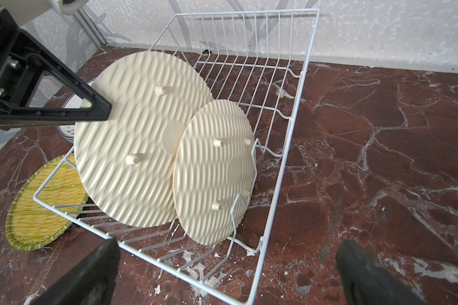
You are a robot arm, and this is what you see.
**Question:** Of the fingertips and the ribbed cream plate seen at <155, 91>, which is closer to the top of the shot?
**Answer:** the ribbed cream plate seen at <155, 91>

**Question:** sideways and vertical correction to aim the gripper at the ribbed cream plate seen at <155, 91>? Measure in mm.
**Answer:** 75 left and 13 up

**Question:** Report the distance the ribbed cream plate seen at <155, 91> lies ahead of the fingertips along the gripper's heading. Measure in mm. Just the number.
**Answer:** 156

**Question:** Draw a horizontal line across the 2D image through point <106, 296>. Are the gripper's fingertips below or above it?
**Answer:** above

